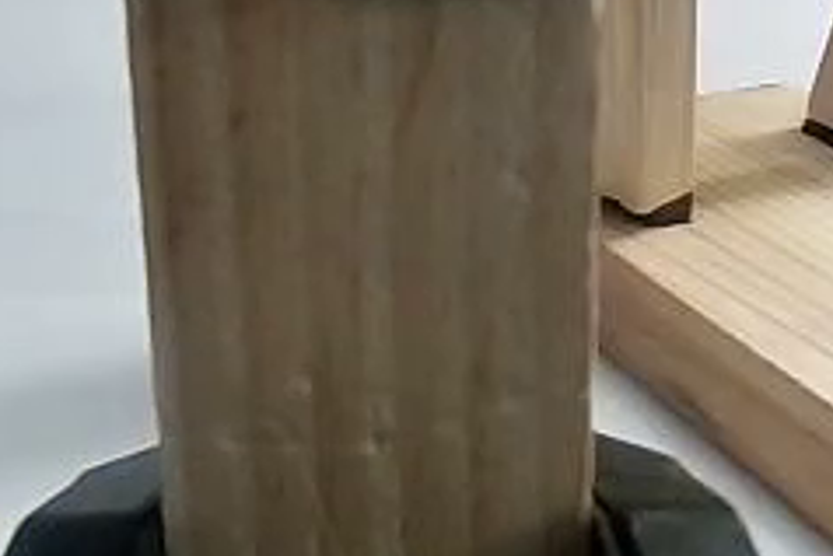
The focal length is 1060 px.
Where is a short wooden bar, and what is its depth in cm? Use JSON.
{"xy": [376, 382], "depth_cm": 7.0}
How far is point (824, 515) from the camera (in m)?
0.209
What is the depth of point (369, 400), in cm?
7.0
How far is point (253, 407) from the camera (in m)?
0.071
